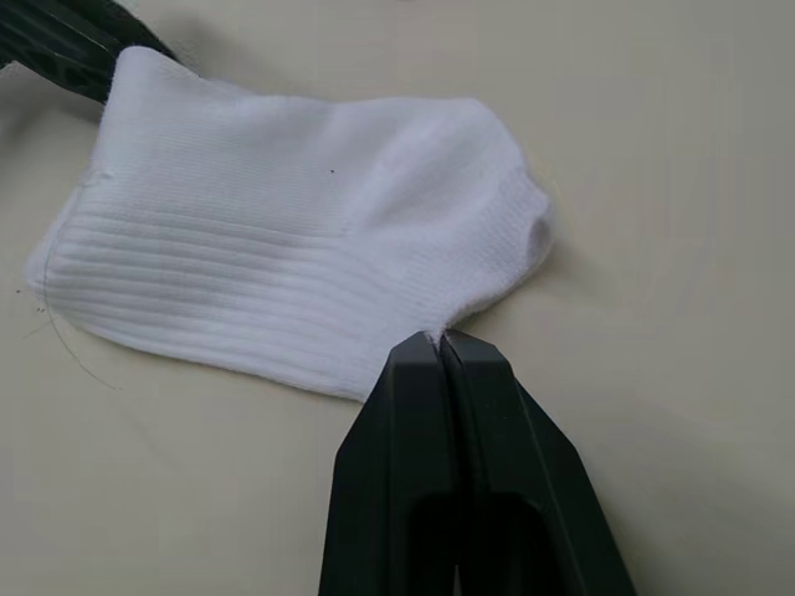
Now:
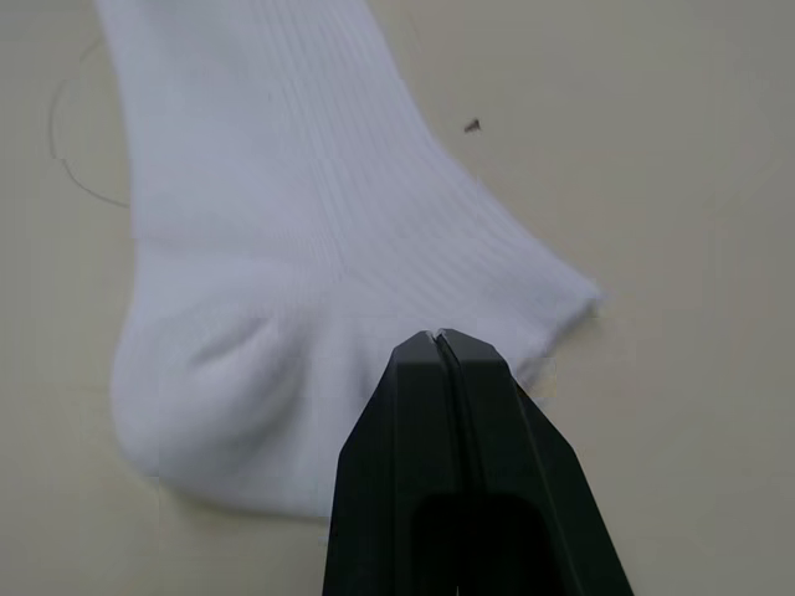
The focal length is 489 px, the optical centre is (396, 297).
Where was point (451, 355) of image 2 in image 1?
on the gripper
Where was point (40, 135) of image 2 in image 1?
out of view
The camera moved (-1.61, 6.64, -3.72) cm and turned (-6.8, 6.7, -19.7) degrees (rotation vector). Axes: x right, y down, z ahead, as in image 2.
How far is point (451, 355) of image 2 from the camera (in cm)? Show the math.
Match in image 1: it moves with the camera, so can't triangulate
Depth by eye ~ 8.4 cm
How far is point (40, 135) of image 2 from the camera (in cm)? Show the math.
Match in image 1: out of view, so can't triangulate
Depth by eye ~ 11.7 cm
